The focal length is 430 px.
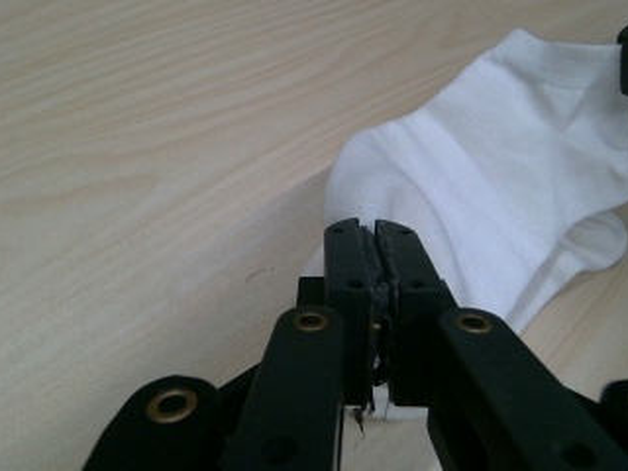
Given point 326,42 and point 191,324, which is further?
point 326,42

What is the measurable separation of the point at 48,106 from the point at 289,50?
0.402 feet

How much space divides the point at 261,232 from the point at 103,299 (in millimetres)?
63

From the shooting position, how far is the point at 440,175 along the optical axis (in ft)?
0.486

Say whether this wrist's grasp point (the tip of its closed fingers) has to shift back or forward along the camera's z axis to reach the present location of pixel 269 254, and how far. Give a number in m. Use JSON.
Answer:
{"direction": "forward", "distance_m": 0.059}

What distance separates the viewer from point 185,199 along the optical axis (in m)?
0.177

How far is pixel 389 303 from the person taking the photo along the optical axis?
80 mm

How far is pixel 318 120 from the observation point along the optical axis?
0.215m

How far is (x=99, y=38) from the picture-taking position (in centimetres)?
21.3

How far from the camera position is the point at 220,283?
0.162 metres

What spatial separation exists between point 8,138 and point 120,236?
0.064 m

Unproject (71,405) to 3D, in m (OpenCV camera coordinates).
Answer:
(-0.074, 0.052, 0.133)

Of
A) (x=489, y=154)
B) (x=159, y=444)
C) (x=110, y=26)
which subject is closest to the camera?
(x=159, y=444)

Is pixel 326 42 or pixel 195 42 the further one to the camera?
pixel 326 42

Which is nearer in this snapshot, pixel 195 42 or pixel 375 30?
pixel 195 42

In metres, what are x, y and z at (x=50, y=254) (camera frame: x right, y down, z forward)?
(-0.094, 0.007, 0.155)

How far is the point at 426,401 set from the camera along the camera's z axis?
76 mm

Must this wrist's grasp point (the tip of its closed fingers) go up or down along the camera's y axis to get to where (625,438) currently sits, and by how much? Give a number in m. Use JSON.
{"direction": "down", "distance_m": 0.018}

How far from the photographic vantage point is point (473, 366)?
0.195 feet

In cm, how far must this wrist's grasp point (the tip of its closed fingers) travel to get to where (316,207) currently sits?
7.9

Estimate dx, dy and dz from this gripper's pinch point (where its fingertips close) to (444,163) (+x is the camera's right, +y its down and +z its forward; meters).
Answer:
(0.033, -0.034, 0.041)

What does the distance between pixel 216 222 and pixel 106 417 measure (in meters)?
0.078

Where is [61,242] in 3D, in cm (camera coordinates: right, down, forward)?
(-9.1, 0.2, 15.8)

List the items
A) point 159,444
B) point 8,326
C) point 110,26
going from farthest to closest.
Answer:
point 110,26, point 8,326, point 159,444

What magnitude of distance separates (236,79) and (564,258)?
7.14 inches

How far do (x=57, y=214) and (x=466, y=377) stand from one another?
6.28 inches

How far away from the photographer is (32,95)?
18.8cm
